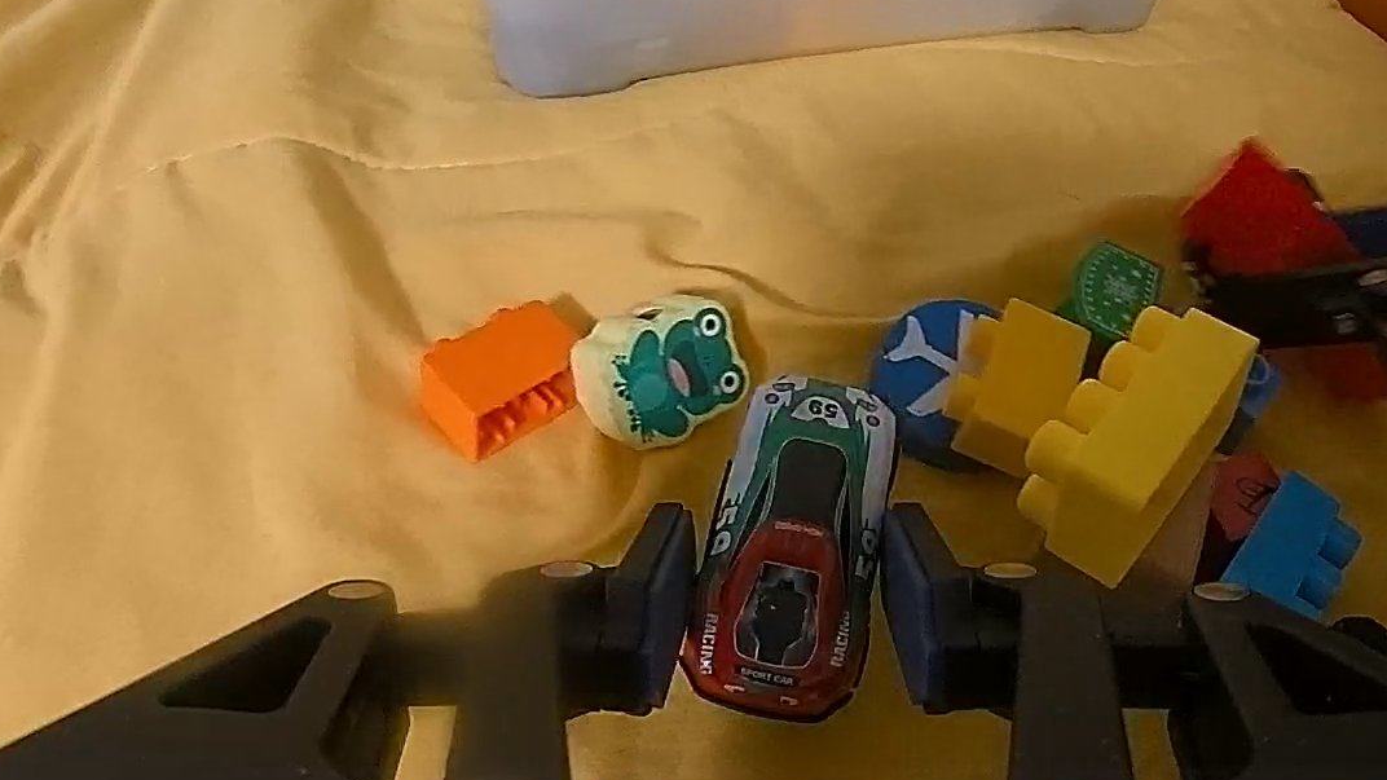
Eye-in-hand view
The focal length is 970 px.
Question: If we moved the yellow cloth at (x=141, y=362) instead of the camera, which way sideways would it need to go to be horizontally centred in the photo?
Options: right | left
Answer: right

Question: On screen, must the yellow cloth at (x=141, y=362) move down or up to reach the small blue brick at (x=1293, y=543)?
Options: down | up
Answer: down

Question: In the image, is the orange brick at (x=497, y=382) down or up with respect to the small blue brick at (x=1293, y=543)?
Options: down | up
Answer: up

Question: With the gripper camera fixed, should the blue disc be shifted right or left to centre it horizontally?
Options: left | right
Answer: left

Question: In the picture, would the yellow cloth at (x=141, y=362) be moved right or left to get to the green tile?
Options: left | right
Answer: right

